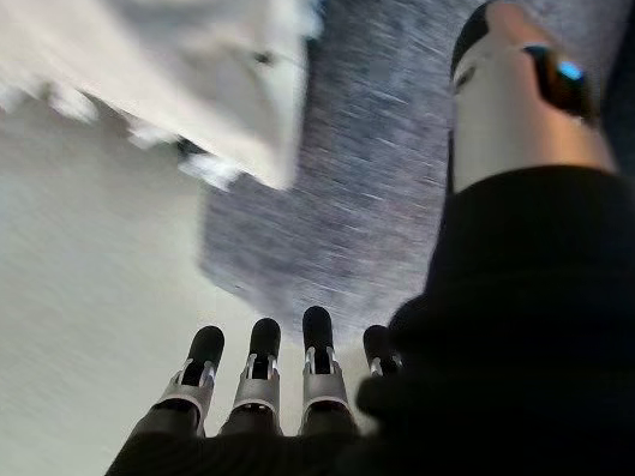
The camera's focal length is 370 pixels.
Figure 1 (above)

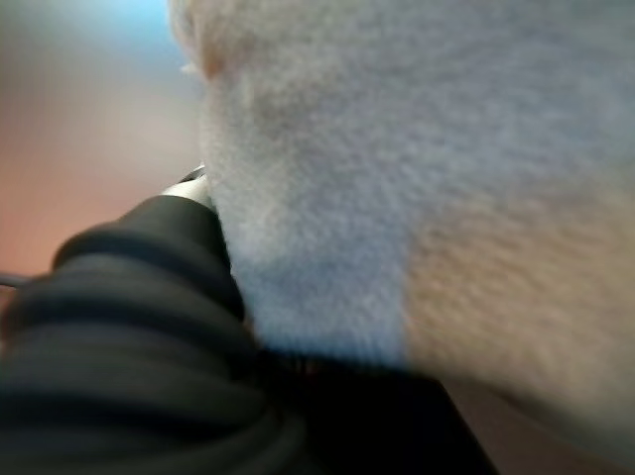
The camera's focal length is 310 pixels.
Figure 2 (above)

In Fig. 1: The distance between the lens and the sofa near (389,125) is 7 inches.
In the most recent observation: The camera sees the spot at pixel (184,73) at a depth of 26 inches.
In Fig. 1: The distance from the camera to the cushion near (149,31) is 5 inches.
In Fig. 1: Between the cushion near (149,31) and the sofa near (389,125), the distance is 4 inches.
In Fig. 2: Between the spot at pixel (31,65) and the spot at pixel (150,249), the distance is 30 inches.
